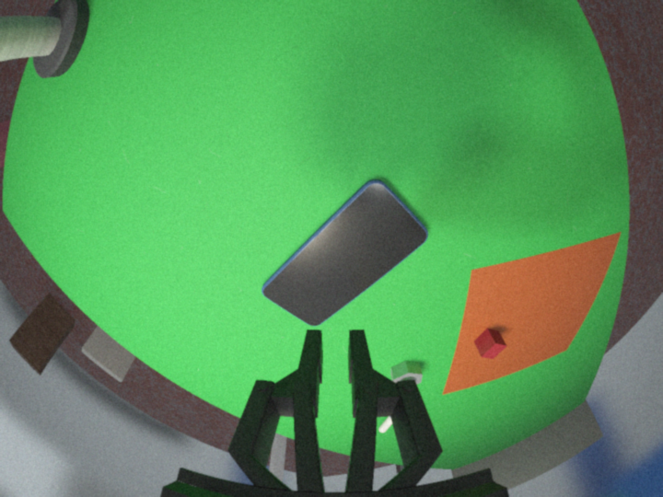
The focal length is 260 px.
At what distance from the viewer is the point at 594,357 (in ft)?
1.290

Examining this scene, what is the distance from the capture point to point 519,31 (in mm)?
117

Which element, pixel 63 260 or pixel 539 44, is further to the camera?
pixel 63 260

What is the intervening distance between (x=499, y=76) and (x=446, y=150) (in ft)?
0.267

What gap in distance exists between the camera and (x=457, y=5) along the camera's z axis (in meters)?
0.115

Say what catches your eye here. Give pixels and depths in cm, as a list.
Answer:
- nut (406, 371): 29.0 cm
- cube (490, 343): 26.3 cm
- marker (385, 424): 39.8 cm
- phone (346, 254): 21.3 cm

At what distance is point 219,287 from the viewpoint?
0.243 meters

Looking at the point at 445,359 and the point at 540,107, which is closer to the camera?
the point at 540,107

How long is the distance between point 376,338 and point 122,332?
0.375 m

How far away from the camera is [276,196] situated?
196 mm

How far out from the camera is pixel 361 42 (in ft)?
0.451

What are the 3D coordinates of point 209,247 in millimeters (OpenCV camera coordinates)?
(-111, -1, 219)

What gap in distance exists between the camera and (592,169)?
0.170m

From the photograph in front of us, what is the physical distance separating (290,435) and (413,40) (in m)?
0.660

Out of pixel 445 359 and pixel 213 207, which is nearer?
pixel 213 207

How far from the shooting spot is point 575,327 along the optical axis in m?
0.302

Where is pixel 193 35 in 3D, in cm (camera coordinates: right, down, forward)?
(-10.2, -15.8, 12.7)

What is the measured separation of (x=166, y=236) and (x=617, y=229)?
1.849 ft
